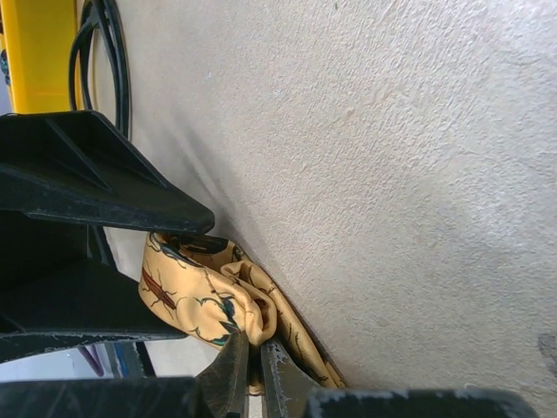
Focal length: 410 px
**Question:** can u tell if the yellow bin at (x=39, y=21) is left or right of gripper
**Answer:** left

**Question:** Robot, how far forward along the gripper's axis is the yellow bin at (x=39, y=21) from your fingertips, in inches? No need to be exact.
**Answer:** 13

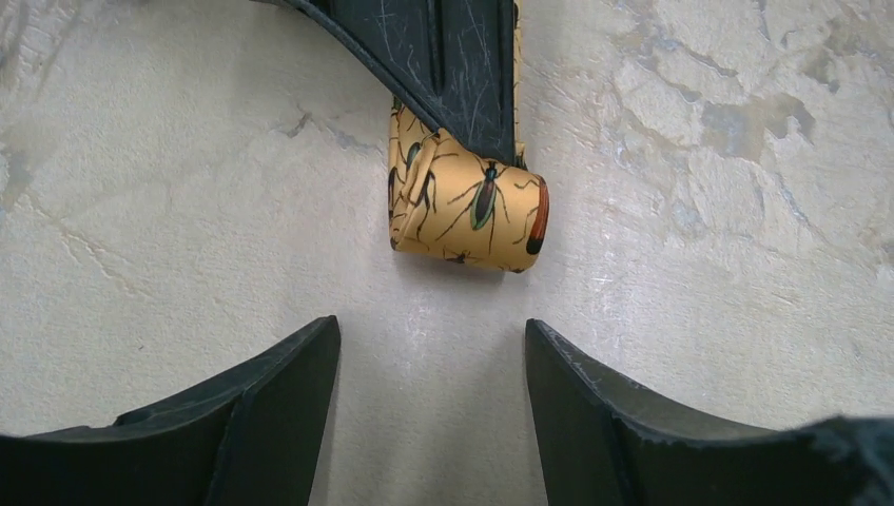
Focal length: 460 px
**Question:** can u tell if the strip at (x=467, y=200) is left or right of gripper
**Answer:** right

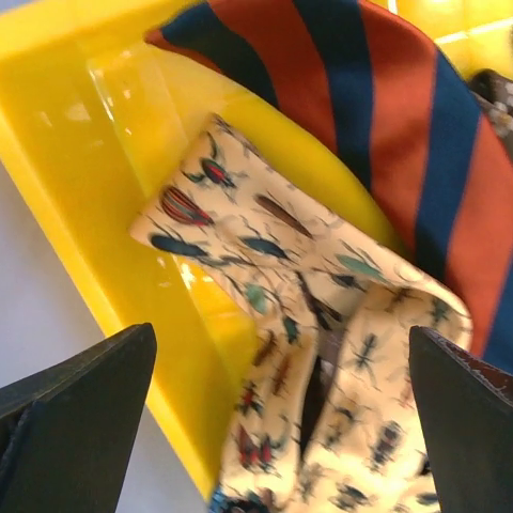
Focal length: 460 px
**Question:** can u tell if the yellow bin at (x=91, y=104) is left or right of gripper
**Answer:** left

